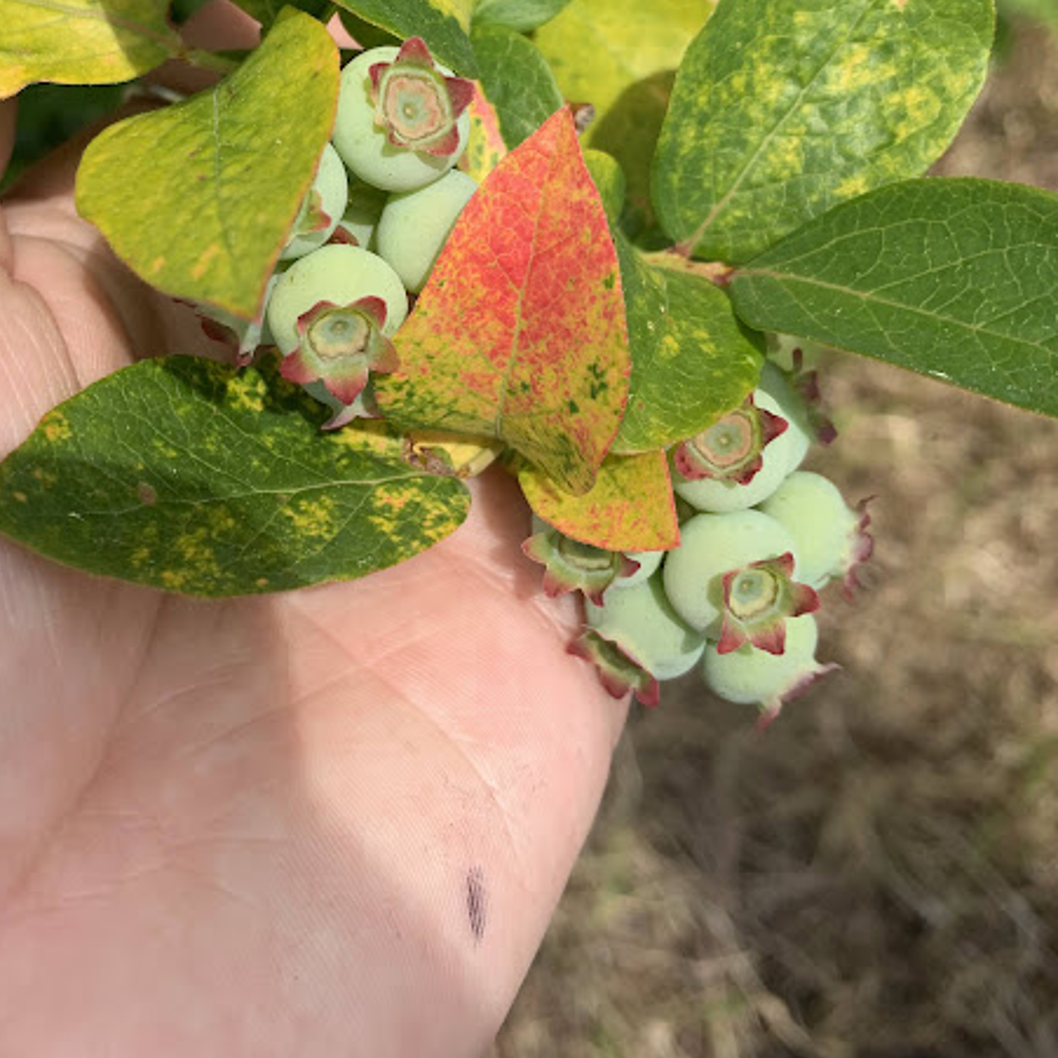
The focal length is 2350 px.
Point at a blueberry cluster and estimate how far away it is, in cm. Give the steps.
Position in the image: (367, 228)
Endpoints: (310, 392), (428, 50)
Apparent span = sqrt((428 - 310)^2 + (392 - 50)^2) = 362 px
Physical span: about 3.1 cm
Distance = focal length * physical span / apparent span = 2350 * 3.1 / 362 = 20.1 cm
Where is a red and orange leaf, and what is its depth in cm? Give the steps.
Position in the image: (521, 317)
Endpoints: (507, 444), (559, 111)
Apparent span = sqrt((559 - 507)^2 + (444 - 111)^2) = 337 px
Physical span: about 2.9 cm
Distance = focal length * physical span / apparent span = 2350 * 2.9 / 337 = 20.2 cm
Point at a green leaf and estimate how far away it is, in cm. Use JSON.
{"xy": [214, 486], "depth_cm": 21.2}
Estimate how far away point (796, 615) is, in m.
0.229
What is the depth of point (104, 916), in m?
0.245
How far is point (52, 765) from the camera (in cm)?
24.3
